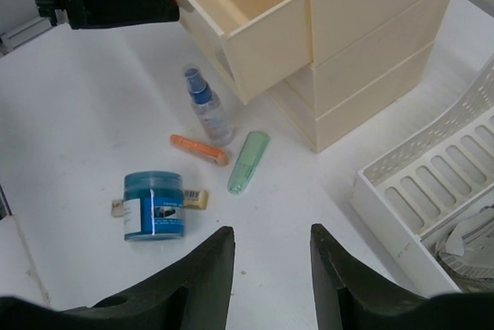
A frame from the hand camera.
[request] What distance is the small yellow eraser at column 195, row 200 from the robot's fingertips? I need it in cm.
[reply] 29.7 centimeters
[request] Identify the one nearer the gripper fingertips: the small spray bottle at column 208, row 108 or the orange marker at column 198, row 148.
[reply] the small spray bottle
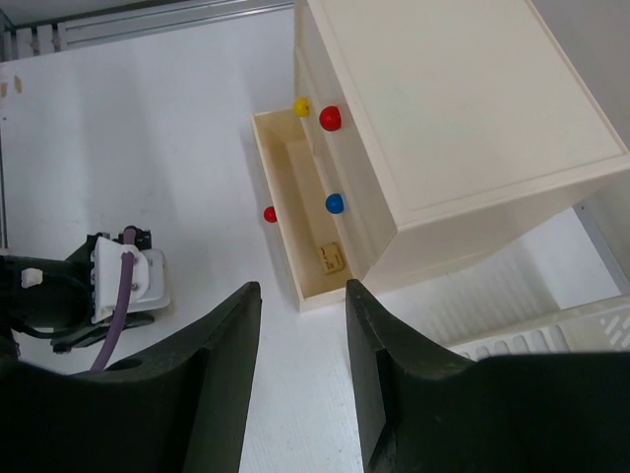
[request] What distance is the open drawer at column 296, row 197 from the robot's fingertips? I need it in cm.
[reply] 35.0 centimeters
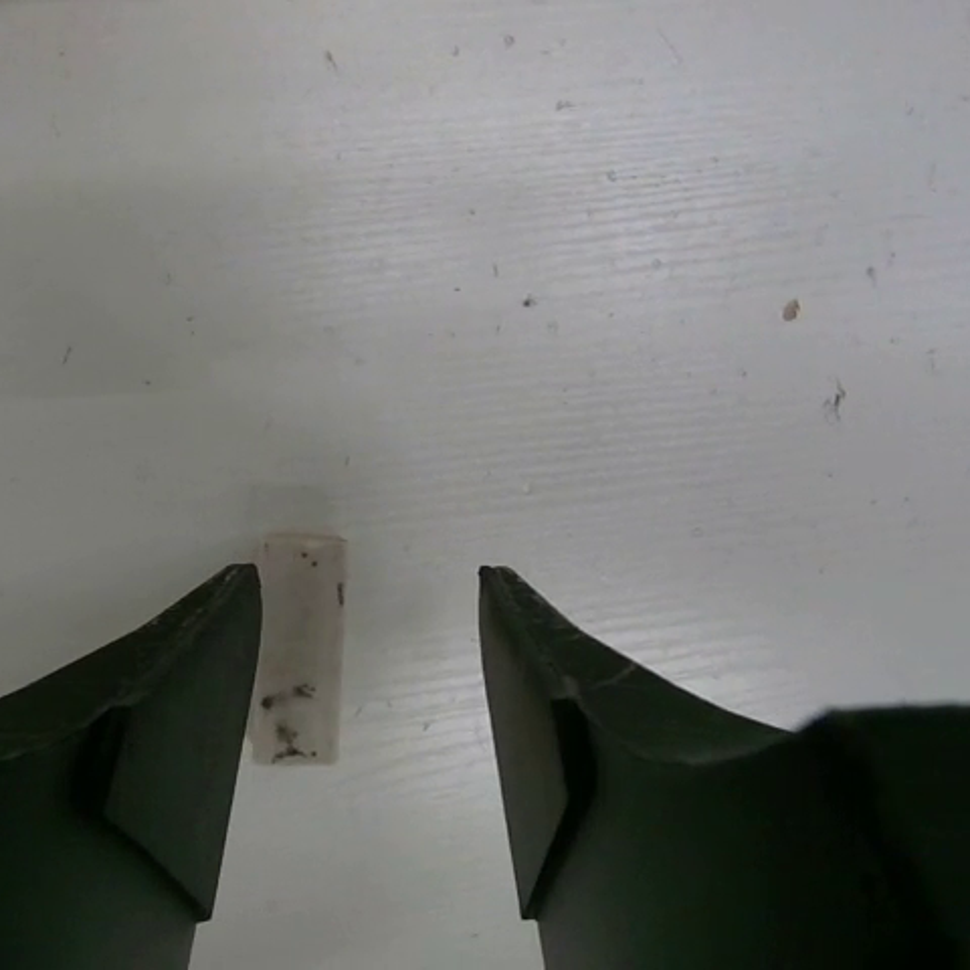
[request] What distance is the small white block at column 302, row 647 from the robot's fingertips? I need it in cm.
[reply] 4.1 centimeters
